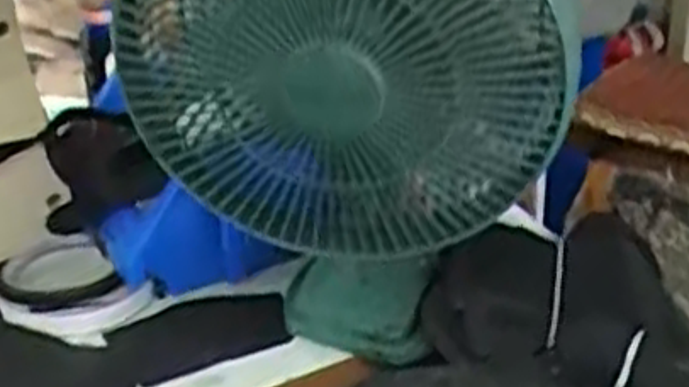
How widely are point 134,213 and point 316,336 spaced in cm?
13.9

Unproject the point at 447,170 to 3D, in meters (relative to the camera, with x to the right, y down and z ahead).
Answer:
(0.052, -0.012, 0.569)

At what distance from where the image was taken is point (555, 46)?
0.525 m

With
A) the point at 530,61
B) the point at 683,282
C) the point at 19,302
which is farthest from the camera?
the point at 19,302

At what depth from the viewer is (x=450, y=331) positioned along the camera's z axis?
663mm

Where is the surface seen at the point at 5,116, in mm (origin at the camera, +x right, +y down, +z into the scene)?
(-225, -51, 739)

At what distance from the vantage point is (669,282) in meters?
0.656

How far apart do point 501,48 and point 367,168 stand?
9.5 centimetres

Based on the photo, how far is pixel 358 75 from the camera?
0.520 meters

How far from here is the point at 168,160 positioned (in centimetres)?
60.8

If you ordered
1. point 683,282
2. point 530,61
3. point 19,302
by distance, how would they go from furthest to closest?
point 19,302 → point 683,282 → point 530,61

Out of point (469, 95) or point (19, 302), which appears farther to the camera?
point (19, 302)

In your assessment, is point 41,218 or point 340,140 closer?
point 340,140

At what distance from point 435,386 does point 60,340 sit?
24.5 cm

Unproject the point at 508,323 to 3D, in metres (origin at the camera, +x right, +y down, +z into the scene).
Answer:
(0.097, 0.077, 0.657)

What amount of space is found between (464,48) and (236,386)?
0.870 ft

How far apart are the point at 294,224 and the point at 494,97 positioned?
14.2 cm

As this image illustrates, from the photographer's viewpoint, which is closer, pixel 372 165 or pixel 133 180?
pixel 372 165

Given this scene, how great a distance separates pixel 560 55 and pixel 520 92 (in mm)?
28

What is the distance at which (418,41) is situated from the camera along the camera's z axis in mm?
513

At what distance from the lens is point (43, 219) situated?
29.33 inches

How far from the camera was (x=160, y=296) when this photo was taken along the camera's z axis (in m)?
0.737

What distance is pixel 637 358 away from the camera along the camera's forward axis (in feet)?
2.016
